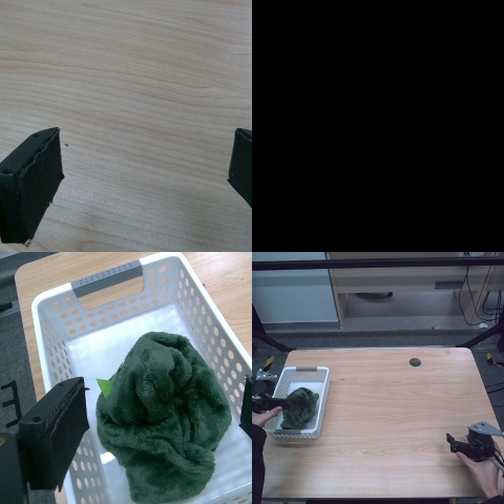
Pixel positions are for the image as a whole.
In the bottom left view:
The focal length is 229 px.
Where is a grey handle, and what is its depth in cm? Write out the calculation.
Location: (108, 278)
Opposite edges: (74, 290), (141, 266)
Size in pixels = sqrt((141 - 74)**2 + (290 - 266)**2) = 71 px
True size ~ 7.8 cm
Distance from the camera = focal length * true size / size in pixels = 229 * 7.8 / 71 = 25.2 cm
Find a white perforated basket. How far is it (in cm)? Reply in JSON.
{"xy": [52, 326], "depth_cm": 26.5}
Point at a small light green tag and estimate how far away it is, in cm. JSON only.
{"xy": [104, 386], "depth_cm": 19.5}
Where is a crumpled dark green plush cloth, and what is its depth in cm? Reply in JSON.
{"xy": [165, 414], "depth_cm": 17.3}
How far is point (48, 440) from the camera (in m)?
0.067
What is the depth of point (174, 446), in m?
0.180
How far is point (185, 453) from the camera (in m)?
0.182
